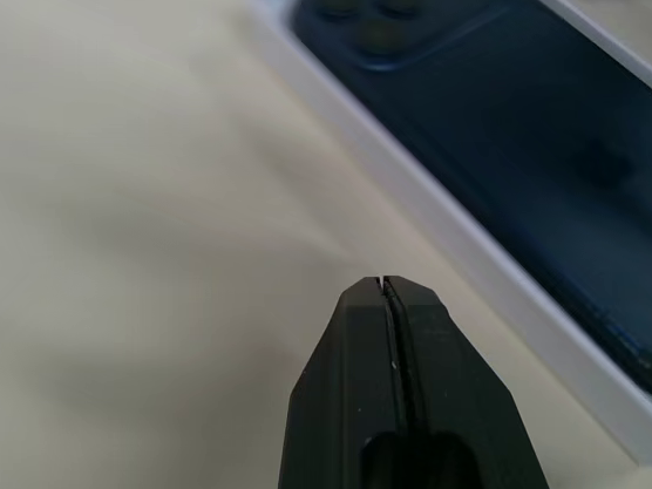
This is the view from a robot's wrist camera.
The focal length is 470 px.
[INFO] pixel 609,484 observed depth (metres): 0.098
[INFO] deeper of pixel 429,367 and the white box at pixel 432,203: white box at pixel 432,203
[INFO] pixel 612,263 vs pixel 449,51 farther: pixel 449,51
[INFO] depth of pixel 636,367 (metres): 0.093
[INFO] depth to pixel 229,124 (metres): 0.132
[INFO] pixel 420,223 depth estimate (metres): 0.117
